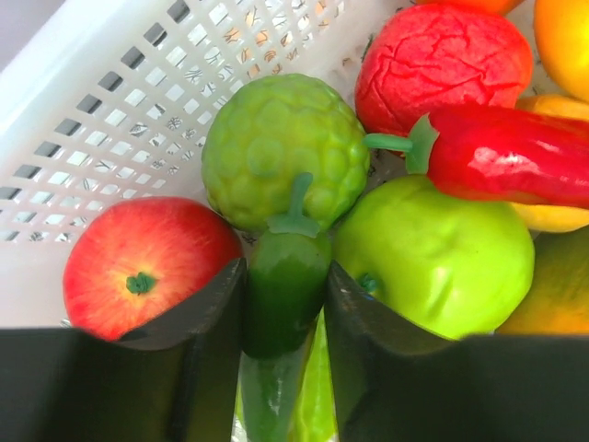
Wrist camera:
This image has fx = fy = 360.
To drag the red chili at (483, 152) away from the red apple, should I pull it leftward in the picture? no
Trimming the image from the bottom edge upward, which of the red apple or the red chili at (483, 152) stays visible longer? the red chili
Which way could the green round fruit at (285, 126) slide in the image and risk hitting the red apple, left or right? left
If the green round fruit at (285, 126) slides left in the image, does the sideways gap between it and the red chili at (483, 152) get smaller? no
